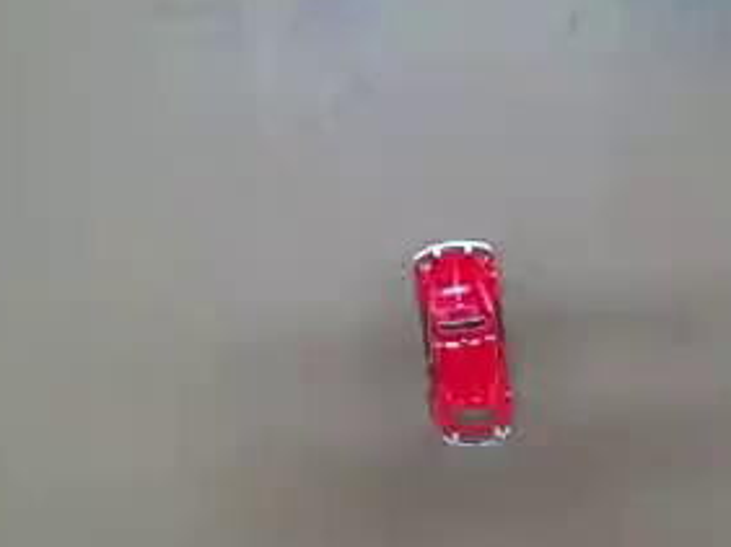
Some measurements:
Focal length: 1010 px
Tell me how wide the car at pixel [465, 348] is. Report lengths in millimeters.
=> Approximately 43 millimeters.
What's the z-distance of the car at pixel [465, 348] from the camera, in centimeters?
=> 53.6 centimeters from the camera.
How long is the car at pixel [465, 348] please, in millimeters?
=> Maybe 114 millimeters.
